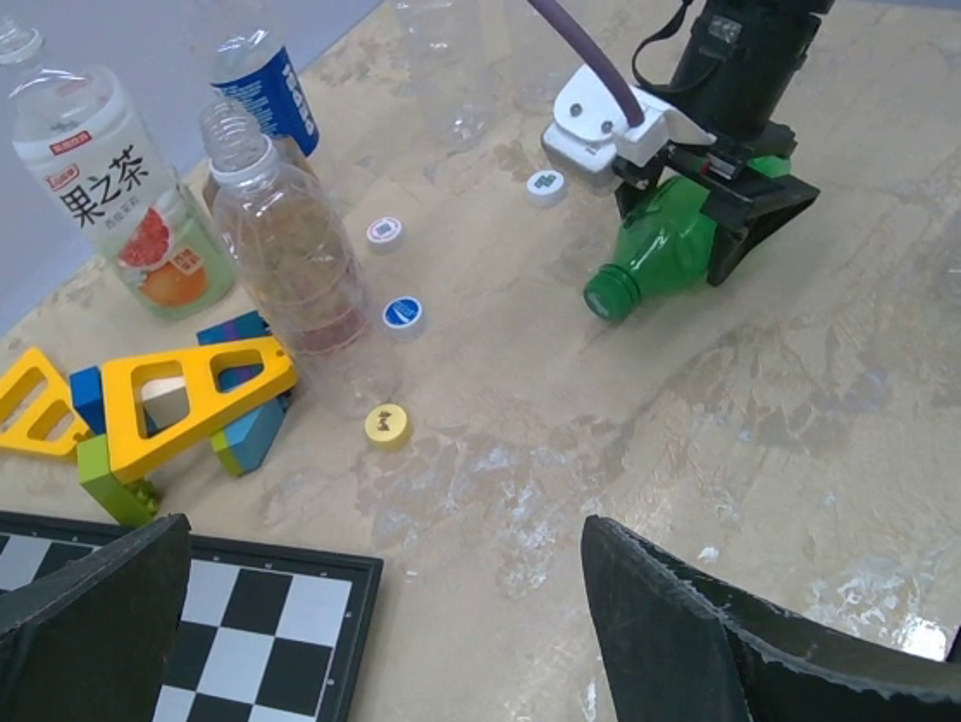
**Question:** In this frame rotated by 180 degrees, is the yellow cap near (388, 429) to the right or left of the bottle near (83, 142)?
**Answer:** Left.

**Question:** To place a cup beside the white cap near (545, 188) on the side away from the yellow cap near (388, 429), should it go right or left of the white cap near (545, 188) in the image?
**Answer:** Right.

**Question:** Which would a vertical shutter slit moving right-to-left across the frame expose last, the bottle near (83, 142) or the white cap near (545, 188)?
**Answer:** The bottle.

